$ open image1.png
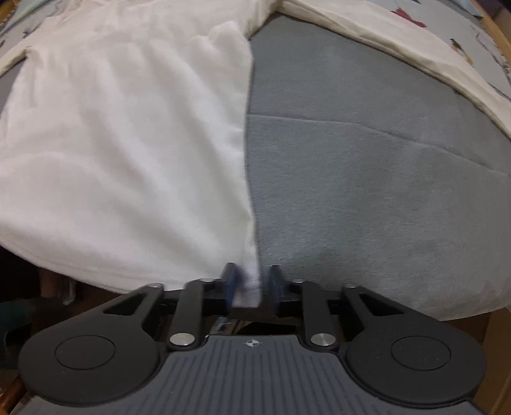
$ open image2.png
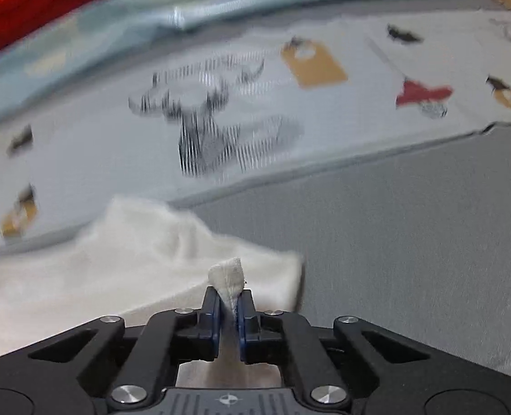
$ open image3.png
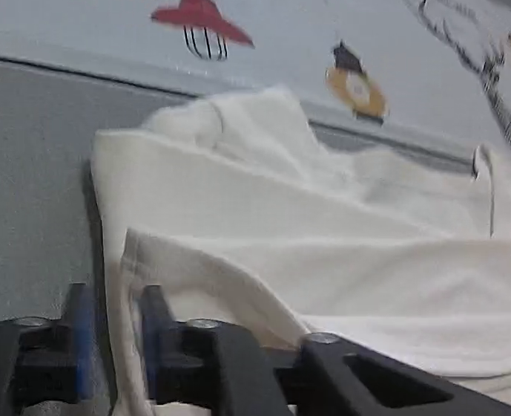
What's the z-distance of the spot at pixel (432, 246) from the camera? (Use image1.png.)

18.4 centimeters.

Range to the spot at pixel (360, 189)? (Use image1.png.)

19.2 centimeters.

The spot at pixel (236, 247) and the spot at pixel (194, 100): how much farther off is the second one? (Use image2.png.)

15.0 centimeters.

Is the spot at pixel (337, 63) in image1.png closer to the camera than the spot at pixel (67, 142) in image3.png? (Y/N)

Y.

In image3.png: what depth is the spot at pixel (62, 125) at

28.0 centimeters.

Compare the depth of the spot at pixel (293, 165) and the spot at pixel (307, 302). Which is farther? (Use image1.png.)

The spot at pixel (293, 165).

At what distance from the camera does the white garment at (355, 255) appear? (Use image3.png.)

30.1 centimeters.

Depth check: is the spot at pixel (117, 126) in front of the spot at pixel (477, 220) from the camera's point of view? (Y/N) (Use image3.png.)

Y.

